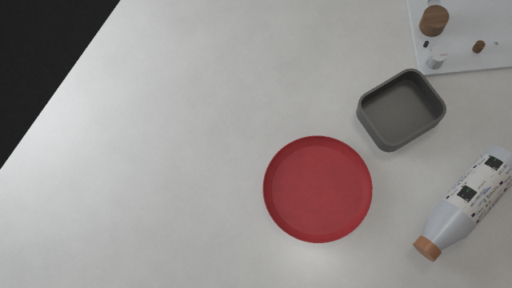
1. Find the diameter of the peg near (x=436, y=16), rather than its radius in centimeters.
3.3 centimeters
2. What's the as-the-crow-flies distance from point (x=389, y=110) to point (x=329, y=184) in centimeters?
12.6 centimeters
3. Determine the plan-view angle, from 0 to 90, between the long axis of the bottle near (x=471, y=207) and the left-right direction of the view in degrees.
46°
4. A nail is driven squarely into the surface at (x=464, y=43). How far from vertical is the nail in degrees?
0°
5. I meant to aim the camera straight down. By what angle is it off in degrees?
17°
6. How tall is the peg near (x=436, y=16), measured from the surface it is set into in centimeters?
2.6 centimeters
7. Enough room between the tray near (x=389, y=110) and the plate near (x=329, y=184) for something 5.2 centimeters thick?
no
